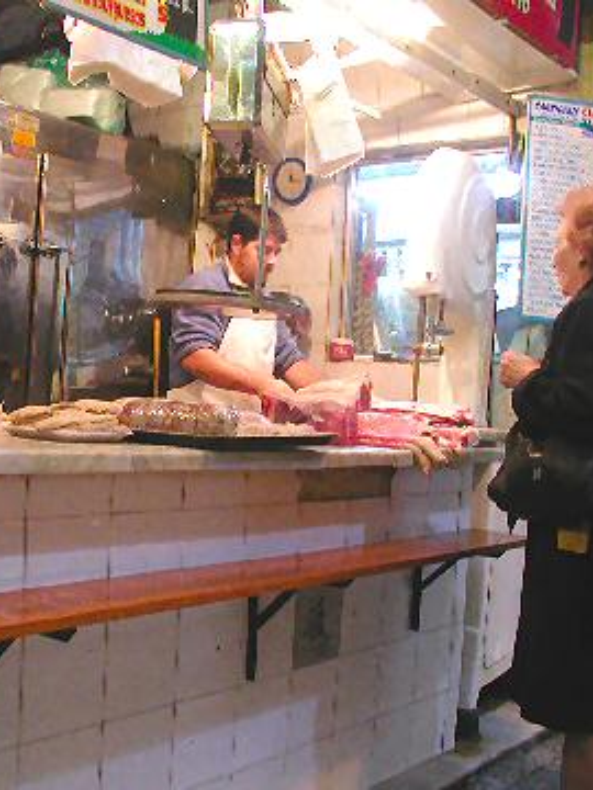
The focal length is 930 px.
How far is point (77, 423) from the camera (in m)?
2.818
